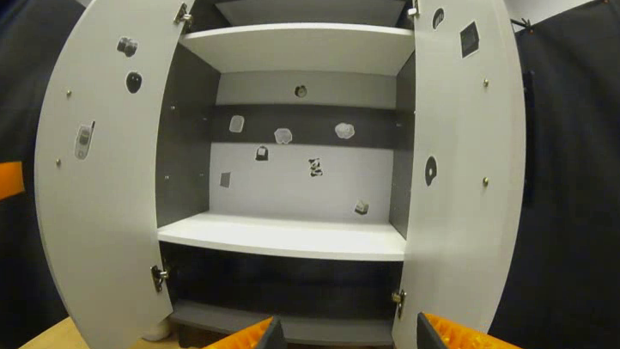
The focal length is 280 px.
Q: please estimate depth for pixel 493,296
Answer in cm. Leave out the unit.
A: 16.8
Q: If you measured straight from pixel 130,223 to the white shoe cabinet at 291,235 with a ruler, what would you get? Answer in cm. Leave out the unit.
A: 32.5
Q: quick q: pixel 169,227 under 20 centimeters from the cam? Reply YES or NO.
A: NO
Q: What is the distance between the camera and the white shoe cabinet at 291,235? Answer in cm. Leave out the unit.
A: 55.4
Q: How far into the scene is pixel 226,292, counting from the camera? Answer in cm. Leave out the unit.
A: 65.1
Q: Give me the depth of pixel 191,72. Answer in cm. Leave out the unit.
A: 58.3
